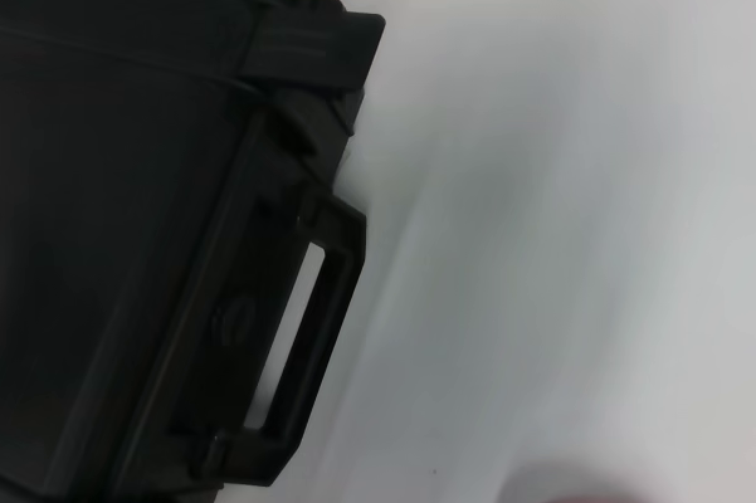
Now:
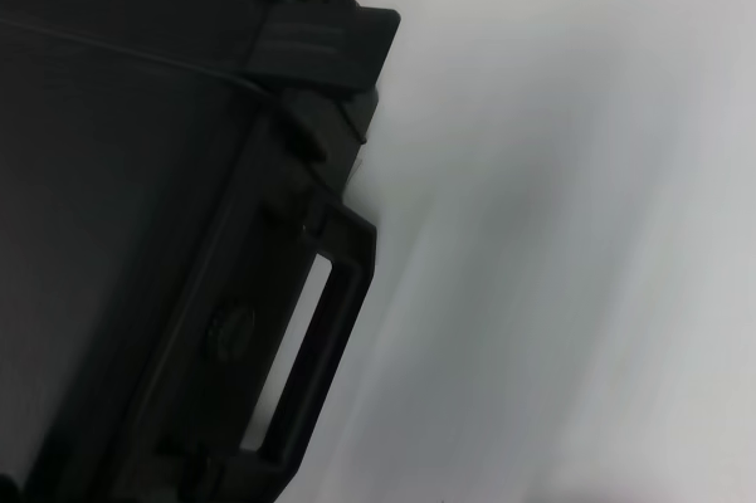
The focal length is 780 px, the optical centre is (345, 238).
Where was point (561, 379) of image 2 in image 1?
[543, 353]
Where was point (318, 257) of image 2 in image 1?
[312, 245]
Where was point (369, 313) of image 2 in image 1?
[361, 297]
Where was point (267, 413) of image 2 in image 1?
[268, 393]
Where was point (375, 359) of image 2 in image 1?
[368, 339]
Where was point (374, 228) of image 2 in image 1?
[363, 216]
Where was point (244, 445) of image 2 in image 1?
[247, 424]
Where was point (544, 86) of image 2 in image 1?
[521, 76]
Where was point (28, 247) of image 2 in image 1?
[42, 245]
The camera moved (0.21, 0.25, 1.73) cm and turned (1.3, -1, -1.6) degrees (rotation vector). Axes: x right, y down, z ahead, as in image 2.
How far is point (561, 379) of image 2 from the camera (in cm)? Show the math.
Match in image 1: (543, 353)
Lens distortion: small
With the camera's turn undone = (543, 353) rotated by (-1.3, 1, 1.6) degrees = (555, 377)
Parallax in x = 555 - 561 = -6 px, too small to triangulate
Depth ≈ 31.0 cm
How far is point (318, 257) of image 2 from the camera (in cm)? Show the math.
Match in image 1: (312, 245)
Lens distortion: small
With the camera's turn undone = (312, 245) rotated by (-1.3, 1, 1.6) degrees = (325, 262)
Parallax in x = 325 - 318 = 7 px, too small to triangulate
Depth ≈ 33.6 cm
